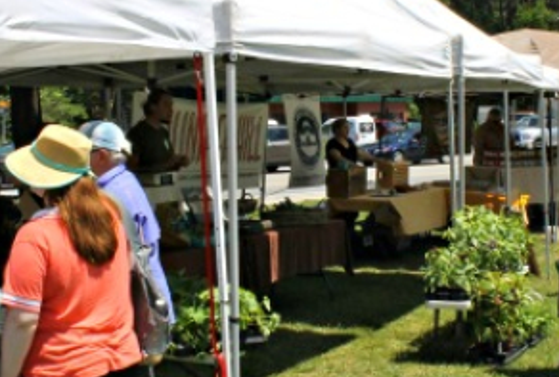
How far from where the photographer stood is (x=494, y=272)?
7084 millimetres

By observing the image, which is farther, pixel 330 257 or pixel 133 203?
pixel 330 257

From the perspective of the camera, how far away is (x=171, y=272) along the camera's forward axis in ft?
20.8

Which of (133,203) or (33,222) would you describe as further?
(133,203)

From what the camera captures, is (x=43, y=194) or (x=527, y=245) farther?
(x=527, y=245)

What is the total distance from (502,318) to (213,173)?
9.17ft

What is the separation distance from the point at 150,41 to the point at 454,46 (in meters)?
3.71

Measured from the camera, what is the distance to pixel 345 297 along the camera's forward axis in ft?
31.7

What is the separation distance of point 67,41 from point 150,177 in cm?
294

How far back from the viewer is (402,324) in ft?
27.6

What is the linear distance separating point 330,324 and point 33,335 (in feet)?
17.0

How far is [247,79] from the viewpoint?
10.7 metres

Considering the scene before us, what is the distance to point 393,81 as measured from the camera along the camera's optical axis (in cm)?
1151

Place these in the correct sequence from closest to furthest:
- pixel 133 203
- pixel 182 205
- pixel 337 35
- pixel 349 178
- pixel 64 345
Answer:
1. pixel 64 345
2. pixel 133 203
3. pixel 337 35
4. pixel 182 205
5. pixel 349 178

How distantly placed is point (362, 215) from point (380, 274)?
4611mm

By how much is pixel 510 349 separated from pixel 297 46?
281 centimetres

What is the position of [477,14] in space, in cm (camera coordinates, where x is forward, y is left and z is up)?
(6885, -1376, 1210)

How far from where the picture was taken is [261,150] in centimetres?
972

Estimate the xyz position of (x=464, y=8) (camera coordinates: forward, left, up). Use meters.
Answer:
(68.10, -12.68, 12.36)

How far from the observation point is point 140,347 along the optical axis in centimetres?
399

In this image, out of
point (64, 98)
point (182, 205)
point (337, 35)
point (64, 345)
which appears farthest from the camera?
point (64, 98)

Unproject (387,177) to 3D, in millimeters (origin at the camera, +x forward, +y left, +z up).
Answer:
(10581, -1145, 122)

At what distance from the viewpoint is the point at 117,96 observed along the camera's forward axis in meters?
11.7
